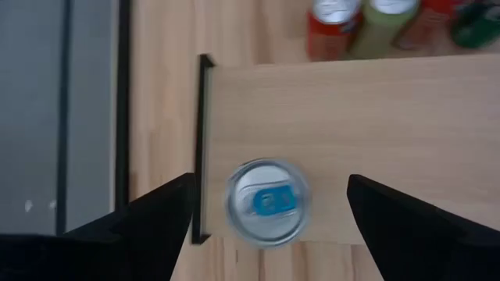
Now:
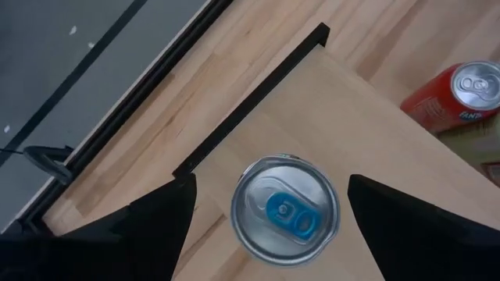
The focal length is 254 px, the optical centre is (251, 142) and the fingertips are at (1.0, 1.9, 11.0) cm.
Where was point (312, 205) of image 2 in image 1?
[283, 182]
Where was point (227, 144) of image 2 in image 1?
[210, 189]
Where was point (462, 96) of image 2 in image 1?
[332, 18]
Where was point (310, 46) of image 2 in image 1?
[202, 74]
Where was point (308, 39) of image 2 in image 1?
[201, 70]
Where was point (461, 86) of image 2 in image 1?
[325, 13]
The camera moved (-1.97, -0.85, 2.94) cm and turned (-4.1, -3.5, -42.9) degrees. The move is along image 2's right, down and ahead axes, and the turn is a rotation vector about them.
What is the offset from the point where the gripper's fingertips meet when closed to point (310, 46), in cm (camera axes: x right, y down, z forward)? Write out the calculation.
In image 1: (202, 74)
Lens distortion: small
With the camera's turn undone = (202, 74) rotated by (4.1, 3.5, 42.9) degrees = (283, 46)
Shift in x = 283 - 310 = -27 px
Pixels from centre = 283 - 251 = 32 px
Depth = (focal length · move right - pixels from centre · move ahead) / shift = (254 · (-1.97) - 32 · 2.94) / (-27) = (-500.38 - 94.08) / (-27) = -594.46 / (-27) = 22.0 cm
Right of the camera = (x - centre x) · depth / focal length = (310 - 251) · 22.0 / 254 = 5.1 cm
Down from the camera = (y - centre y) · depth / focal length = (46 - 142) · 22.0 / 254 = -8.3 cm
From the fingertips = (right, down, depth) - fingertips = (5.1, -8.3, 22.0) - (1.0, 1.9, 11.0) = (4.1, -10.2, 11.0) cm
Would the fingertips close on that exact spot? no
